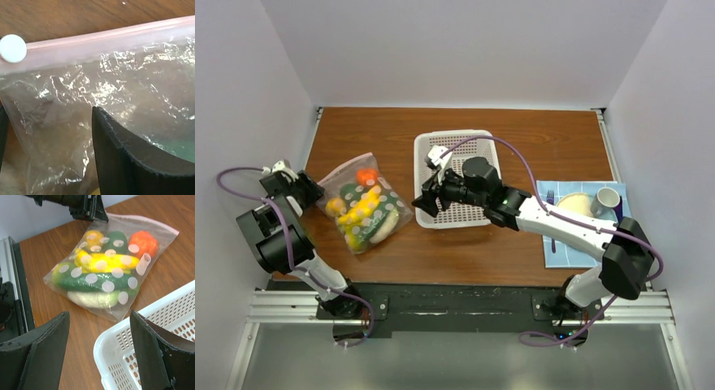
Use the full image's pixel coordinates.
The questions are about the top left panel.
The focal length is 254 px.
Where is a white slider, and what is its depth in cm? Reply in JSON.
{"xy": [11, 48], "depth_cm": 13.7}
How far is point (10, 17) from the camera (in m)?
0.157
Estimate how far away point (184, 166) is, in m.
0.069
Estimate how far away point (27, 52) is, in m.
0.143
